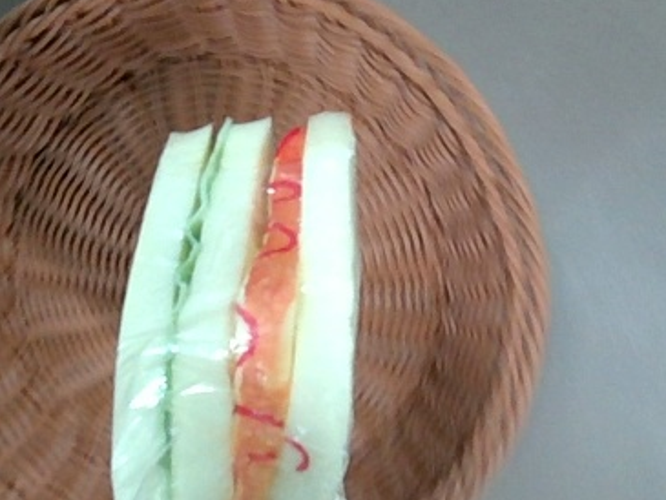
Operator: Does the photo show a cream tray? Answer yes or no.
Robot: no
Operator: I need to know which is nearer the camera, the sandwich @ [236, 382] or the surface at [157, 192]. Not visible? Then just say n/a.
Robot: The sandwich @ [236, 382] is closer.
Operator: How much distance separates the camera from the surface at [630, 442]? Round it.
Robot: Its depth is about 0.36 m.
